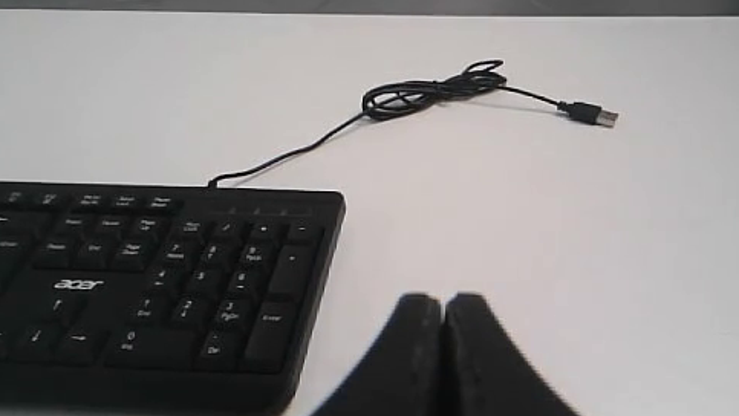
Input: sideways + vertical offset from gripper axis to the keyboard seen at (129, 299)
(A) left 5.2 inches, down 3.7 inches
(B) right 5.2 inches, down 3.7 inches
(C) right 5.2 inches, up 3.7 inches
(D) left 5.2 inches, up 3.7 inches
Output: (A) left 5.2 inches, down 3.7 inches
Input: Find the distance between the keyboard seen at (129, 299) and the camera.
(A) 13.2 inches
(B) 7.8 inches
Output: (A) 13.2 inches
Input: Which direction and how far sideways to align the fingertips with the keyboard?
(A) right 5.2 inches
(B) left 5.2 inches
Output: (B) left 5.2 inches
